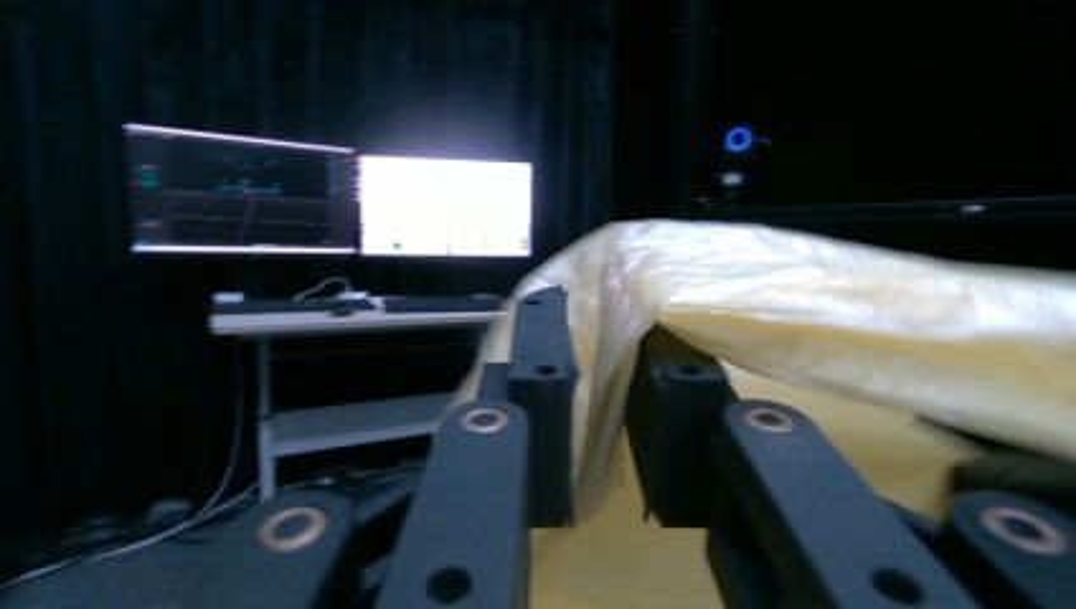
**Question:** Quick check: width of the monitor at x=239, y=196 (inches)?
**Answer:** 13.1 inches

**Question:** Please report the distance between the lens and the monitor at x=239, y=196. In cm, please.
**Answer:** 160.4 centimetres

